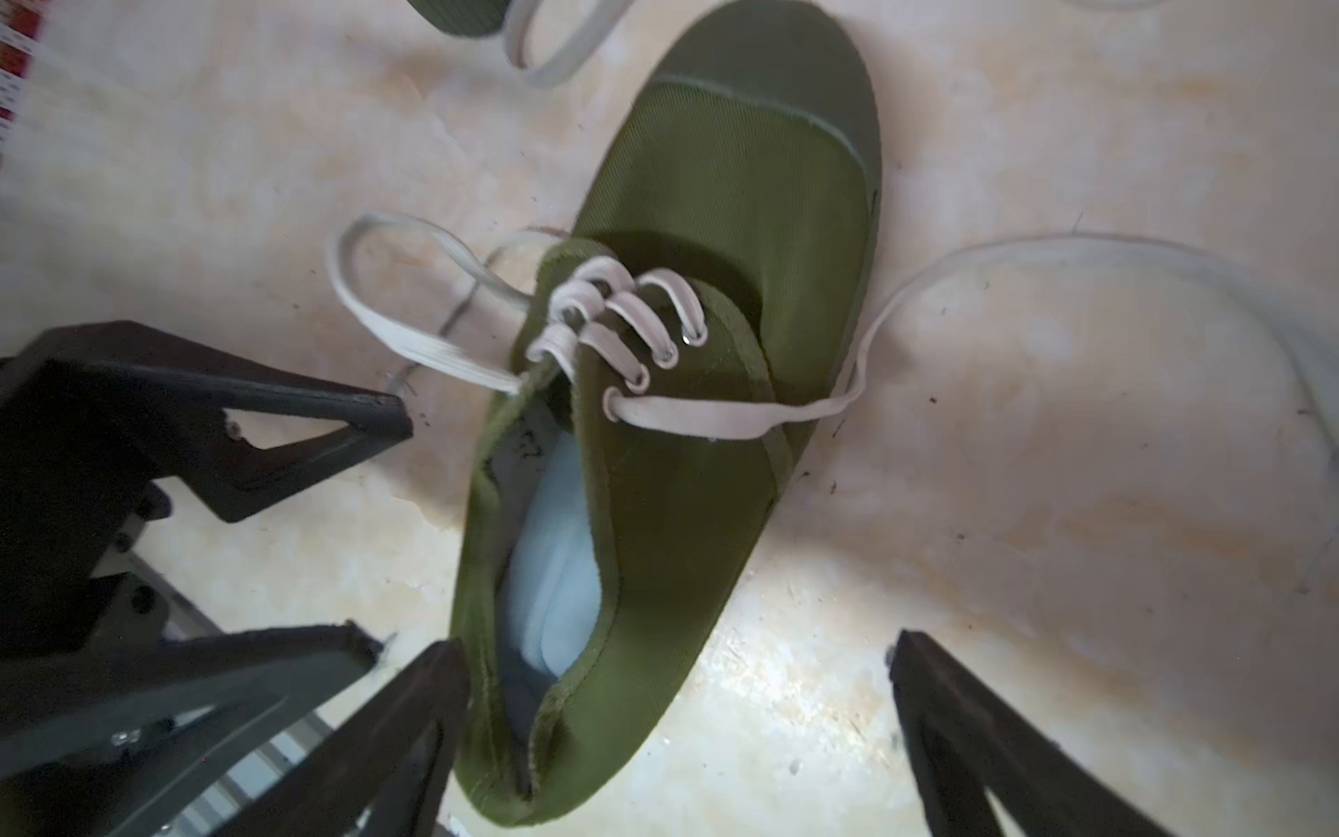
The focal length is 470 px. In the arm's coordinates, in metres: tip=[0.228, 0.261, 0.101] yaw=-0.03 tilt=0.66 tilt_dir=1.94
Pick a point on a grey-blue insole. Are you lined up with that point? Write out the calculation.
Grey-blue insole: pixel (546, 594)
Where the gripper would land, going straight down: (726, 611)
Error right in the image ~ -0.060 m
Error up in the image ~ 0.001 m
Image right, in the arm's axes = (cos(yaw), sin(yaw)) = (cos(-0.03), sin(-0.03)) = (1.000, -0.030)
Image up, in the arm's axes = (-sin(yaw), cos(yaw)) = (0.030, 1.000)
Move = error right * image right + error up * image up = -0.060 * (1.000, -0.030) + 0.001 * (0.030, 1.000) = (-0.060, 0.003) m
New position = tip + move = (0.228, 0.261) + (-0.060, 0.003) = (0.168, 0.264) m
Distance to move = sqrt((-0.060)**2 + 0.003**2) = 0.060 m
Lined up (within 0.02 m)? 0.060 >= 0.02, so no
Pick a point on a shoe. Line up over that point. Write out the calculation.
Shoe: pixel (644, 440)
Where the gripper would land, going straight down: (726, 611)
Error right in the image ~ -0.017 m
Error up in the image ~ 0.047 m
Image right, in the arm's axes = (cos(yaw), sin(yaw)) = (cos(-0.03), sin(-0.03)) = (1.000, -0.030)
Image up, in the arm's axes = (-sin(yaw), cos(yaw)) = (0.030, 1.000)
Move = error right * image right + error up * image up = -0.017 * (1.000, -0.030) + 0.047 * (0.030, 1.000) = (-0.016, 0.048) m
New position = tip + move = (0.228, 0.261) + (-0.016, 0.048) = (0.212, 0.309) m
Distance to move = sqrt((-0.016)**2 + 0.048**2) = 0.051 m
Lined up to begin with (within 0.02 m)? 0.051 >= 0.02, so no
